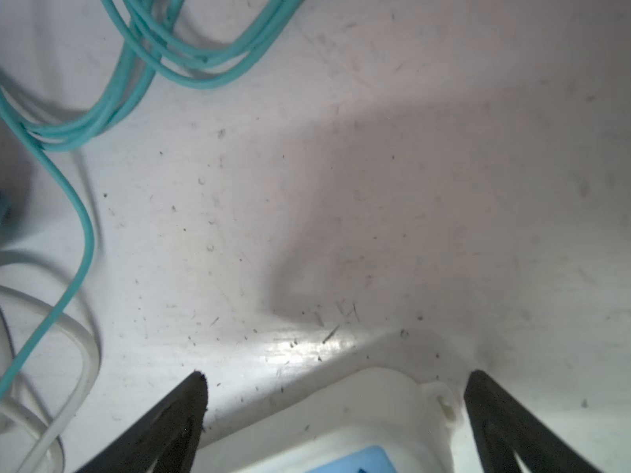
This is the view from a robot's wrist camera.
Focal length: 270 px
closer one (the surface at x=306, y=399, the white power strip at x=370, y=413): The white power strip at x=370, y=413
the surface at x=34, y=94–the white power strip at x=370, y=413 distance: 208 millimetres
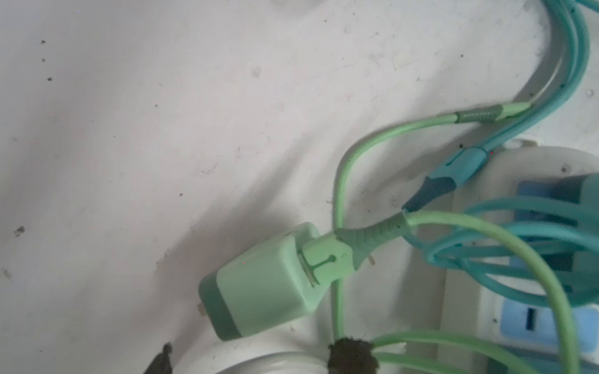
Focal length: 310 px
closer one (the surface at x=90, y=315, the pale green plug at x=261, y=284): The pale green plug at x=261, y=284
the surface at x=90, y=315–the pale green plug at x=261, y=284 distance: 112 millimetres
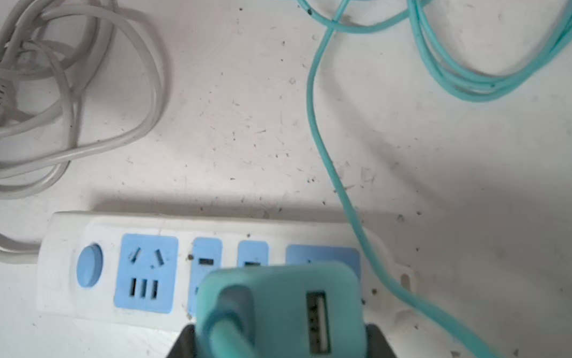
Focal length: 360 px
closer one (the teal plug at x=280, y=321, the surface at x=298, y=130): The teal plug at x=280, y=321
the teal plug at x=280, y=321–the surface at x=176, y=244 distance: 113 millimetres
